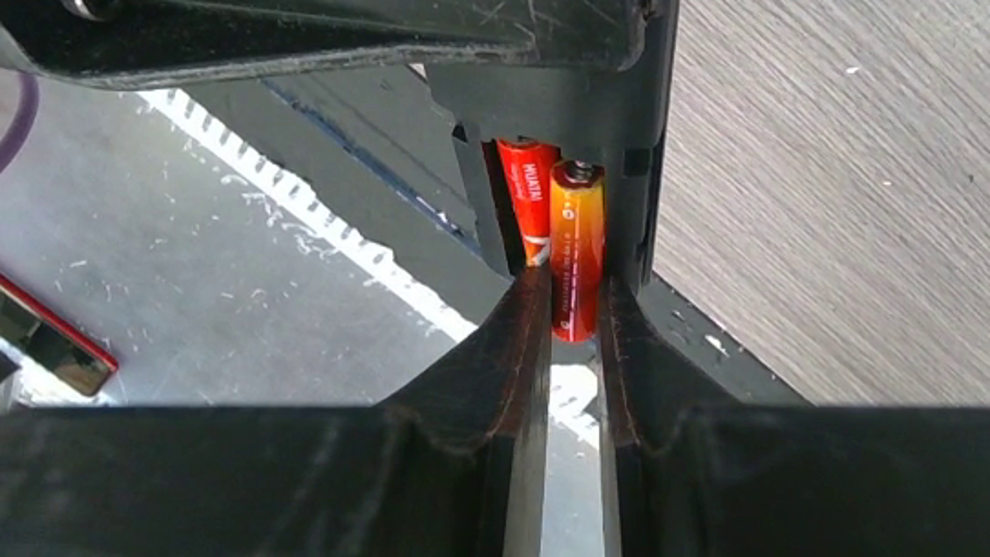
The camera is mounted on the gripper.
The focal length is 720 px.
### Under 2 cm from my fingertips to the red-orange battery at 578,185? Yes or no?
no

